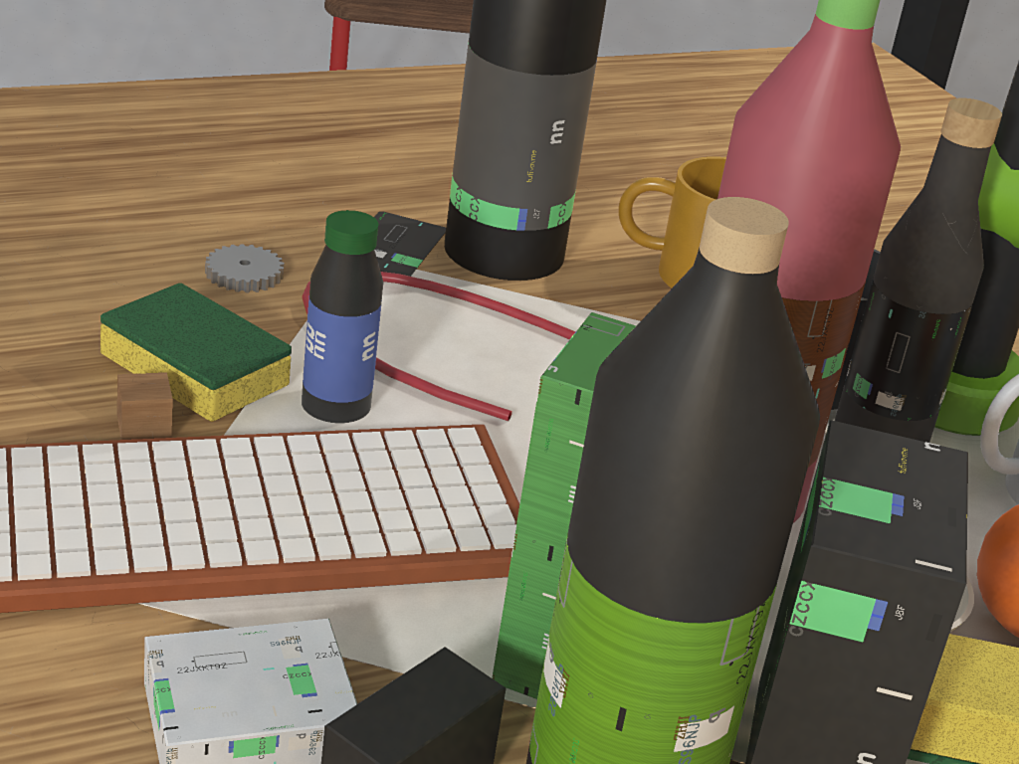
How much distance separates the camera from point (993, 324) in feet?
3.585

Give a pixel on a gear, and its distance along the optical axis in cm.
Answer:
(244,268), 116.9 cm

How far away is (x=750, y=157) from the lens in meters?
0.894

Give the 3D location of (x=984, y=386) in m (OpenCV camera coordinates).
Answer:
(0.303, 0.003, 1.106)

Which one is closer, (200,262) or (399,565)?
(399,565)

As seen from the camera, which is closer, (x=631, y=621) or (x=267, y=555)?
(x=631, y=621)

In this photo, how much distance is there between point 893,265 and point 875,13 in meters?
0.187

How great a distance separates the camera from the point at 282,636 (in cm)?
82.8

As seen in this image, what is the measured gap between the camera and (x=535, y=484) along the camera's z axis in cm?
79.5

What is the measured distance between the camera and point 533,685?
852mm

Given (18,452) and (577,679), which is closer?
(577,679)

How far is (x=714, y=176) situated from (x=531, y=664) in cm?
52.2

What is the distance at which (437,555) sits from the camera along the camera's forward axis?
3.021 feet

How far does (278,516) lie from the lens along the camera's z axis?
93.0cm

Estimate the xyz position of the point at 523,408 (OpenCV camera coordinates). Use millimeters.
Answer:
(9, 16, 1080)

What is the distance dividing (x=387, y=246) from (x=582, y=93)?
18.2 cm

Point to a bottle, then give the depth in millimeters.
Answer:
(681, 512), 650 millimeters

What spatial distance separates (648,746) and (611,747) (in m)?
0.016

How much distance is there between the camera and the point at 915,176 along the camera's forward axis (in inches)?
57.70
